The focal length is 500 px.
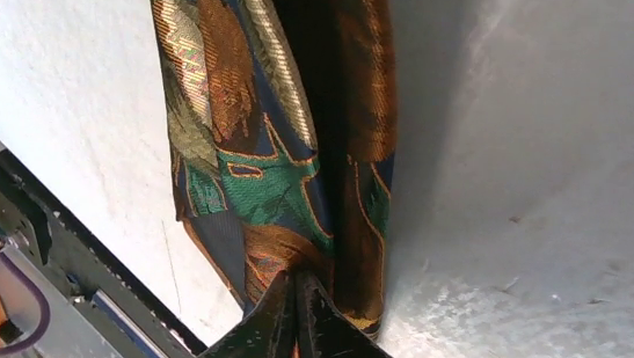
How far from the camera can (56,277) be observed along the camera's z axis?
0.334 m

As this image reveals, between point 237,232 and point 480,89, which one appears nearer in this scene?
point 480,89

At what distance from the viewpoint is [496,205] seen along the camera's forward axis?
9.8 centimetres

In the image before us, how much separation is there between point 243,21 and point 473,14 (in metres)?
0.039

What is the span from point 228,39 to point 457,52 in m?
0.042

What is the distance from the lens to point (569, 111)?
0.081 metres

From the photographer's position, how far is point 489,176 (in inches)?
3.78

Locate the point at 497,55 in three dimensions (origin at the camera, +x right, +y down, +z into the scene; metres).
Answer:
(0.029, -0.020, 0.083)

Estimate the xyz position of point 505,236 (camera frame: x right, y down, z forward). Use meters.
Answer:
(0.038, 0.012, 0.101)

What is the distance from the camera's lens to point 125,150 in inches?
7.11

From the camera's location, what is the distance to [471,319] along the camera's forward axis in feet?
0.392

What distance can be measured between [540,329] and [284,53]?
0.080 m

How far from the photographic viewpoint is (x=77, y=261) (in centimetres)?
29.5

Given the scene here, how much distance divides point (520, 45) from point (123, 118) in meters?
0.131

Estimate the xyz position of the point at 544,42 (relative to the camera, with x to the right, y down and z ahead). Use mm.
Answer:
(34, -20, 78)

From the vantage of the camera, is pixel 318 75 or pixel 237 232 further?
pixel 237 232

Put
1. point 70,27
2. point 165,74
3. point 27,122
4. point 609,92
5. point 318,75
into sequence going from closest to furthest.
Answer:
point 609,92 → point 318,75 → point 165,74 → point 70,27 → point 27,122

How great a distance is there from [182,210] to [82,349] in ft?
1.190

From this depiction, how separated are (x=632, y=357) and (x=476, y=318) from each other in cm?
3.2

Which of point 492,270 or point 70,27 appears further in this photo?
point 70,27

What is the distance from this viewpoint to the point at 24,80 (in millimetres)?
200

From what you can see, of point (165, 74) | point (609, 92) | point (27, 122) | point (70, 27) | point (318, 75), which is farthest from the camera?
point (27, 122)

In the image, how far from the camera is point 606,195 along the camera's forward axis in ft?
0.276
